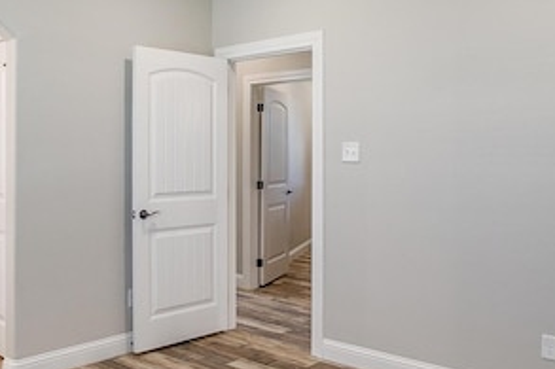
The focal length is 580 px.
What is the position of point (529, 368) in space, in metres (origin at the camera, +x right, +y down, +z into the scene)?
(1.32, 0.97, 3.14)

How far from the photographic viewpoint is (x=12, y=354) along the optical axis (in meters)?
3.36

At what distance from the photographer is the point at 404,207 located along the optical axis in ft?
11.7

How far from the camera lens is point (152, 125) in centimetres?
390

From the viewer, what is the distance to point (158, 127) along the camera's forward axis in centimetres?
393

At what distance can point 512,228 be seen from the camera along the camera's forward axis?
318 centimetres

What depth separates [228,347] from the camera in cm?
413

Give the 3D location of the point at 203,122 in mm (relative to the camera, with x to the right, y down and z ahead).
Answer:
(-550, -463, 4223)

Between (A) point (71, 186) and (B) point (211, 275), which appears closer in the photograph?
(A) point (71, 186)

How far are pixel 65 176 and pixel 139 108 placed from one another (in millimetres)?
660

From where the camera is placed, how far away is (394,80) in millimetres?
3586

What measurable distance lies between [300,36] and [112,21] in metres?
1.28

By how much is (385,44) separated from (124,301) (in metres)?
2.43

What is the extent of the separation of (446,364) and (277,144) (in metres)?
3.72

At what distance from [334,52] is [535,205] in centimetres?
156

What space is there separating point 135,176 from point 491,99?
2246 millimetres

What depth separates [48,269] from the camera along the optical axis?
3508mm

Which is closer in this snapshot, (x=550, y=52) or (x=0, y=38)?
(x=550, y=52)

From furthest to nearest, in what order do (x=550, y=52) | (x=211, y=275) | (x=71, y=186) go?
(x=211, y=275) > (x=71, y=186) > (x=550, y=52)

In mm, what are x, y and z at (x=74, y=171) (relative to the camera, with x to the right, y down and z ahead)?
(-1298, -87, 3627)

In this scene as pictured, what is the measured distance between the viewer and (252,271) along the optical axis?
239 inches

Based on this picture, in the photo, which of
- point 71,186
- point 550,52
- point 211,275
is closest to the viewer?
point 550,52
